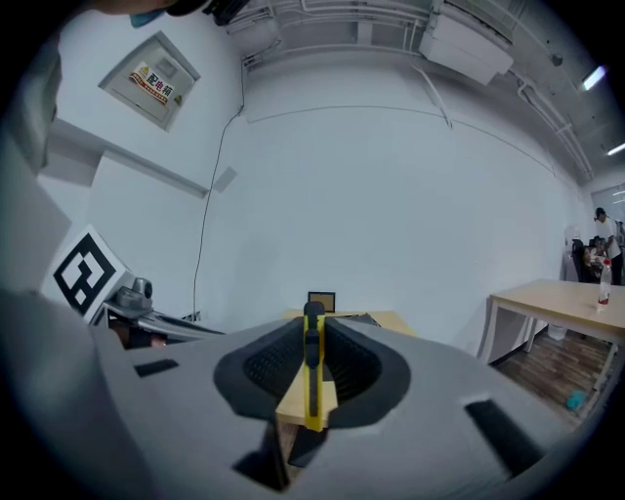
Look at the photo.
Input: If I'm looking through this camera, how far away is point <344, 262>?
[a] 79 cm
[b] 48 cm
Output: a
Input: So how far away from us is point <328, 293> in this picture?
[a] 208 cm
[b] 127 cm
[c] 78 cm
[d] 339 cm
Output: c
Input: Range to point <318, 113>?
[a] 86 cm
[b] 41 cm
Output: a
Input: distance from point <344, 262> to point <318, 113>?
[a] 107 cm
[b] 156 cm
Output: a
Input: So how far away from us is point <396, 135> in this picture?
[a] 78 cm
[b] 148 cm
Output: a
